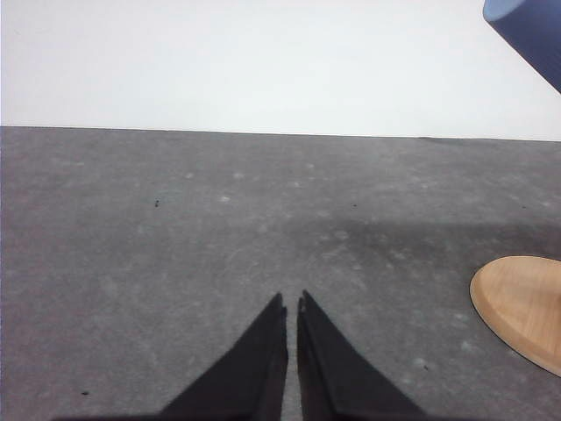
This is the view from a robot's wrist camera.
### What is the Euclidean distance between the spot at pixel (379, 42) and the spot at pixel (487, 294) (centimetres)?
49.3 centimetres

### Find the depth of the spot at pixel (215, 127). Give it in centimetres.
71.4 centimetres

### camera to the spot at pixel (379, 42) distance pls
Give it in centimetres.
68.0 centimetres

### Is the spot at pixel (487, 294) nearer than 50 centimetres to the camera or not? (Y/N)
Y

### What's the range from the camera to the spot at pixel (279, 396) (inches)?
4.0 inches

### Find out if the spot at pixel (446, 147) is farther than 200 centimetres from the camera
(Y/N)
N

